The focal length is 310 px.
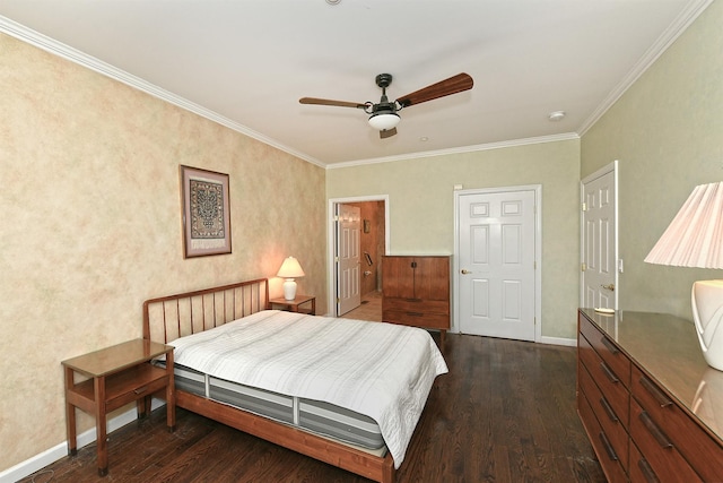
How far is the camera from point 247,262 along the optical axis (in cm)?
351

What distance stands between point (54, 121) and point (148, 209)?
774 mm

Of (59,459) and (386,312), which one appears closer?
(59,459)

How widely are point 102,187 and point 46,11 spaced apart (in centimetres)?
103

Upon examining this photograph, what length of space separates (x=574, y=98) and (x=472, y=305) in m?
2.68

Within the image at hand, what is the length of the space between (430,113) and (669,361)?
8.54 ft

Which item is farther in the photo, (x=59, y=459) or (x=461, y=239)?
(x=461, y=239)

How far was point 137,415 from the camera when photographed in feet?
7.93

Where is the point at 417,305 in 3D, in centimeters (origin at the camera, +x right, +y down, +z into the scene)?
(74, 86, 408)

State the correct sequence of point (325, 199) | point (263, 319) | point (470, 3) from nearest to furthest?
1. point (470, 3)
2. point (263, 319)
3. point (325, 199)

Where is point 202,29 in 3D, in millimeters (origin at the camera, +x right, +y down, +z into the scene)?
(-941, -1252, 1814)

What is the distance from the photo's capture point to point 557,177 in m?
3.81

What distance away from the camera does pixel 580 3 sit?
1.63 metres

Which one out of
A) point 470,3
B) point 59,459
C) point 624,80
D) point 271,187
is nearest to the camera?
point 470,3

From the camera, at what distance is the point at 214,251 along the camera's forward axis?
3.07 metres

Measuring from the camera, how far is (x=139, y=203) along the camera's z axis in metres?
2.44

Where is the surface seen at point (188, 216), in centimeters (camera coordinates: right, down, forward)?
(-160, -23, 282)

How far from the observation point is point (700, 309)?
119 cm

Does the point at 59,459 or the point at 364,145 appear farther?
the point at 364,145

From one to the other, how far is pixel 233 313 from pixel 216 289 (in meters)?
0.39

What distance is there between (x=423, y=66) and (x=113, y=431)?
11.4 feet

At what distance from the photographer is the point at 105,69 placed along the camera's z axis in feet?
7.23

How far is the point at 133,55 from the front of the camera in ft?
6.86
